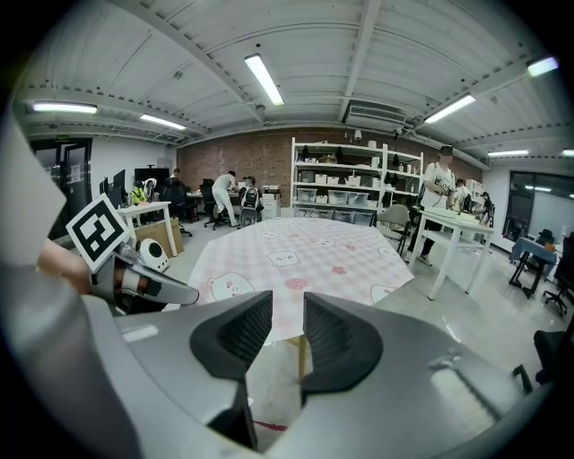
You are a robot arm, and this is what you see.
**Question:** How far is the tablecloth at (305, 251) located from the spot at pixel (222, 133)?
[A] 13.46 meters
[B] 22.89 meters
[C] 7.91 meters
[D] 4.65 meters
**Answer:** [D]

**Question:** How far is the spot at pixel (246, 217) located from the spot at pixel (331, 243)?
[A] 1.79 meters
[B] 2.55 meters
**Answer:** [B]

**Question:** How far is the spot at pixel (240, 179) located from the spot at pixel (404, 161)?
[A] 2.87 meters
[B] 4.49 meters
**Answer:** [B]

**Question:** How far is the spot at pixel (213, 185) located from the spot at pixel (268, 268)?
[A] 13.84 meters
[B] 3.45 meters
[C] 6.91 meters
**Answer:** [B]

